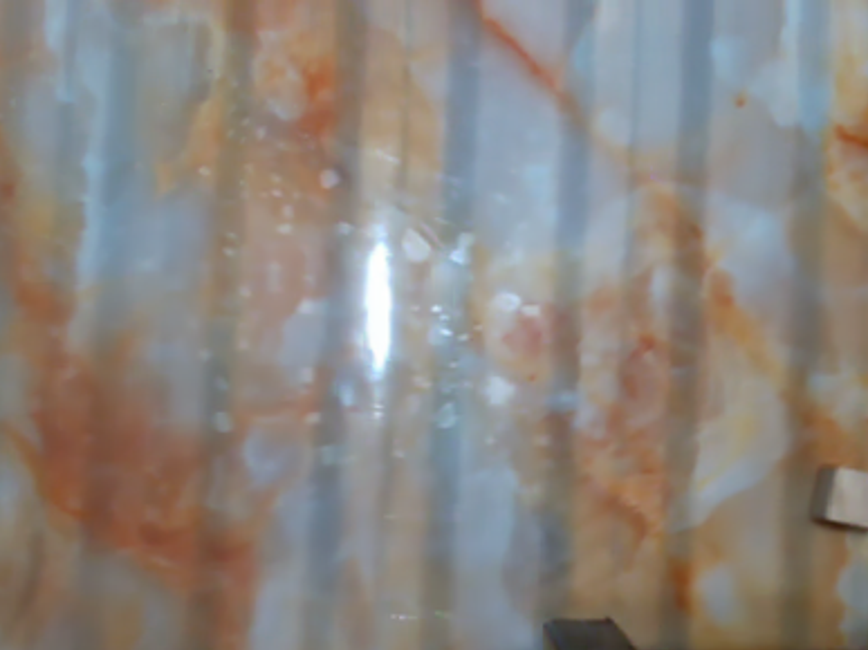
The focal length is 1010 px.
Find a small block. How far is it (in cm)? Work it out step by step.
Pixel: (851, 496)
Opposite edges: (847, 524), (856, 469)
Span in the image = sqrt((856 - 847)**2 + (524 - 469)**2) = 56 px
Real span ~ 2.0 cm
Distance = focal length * real span / span in the image = 1010 * 2.0 / 56 = 36.1 cm
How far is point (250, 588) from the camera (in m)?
0.40
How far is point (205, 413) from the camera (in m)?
0.40
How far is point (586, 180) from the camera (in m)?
0.40
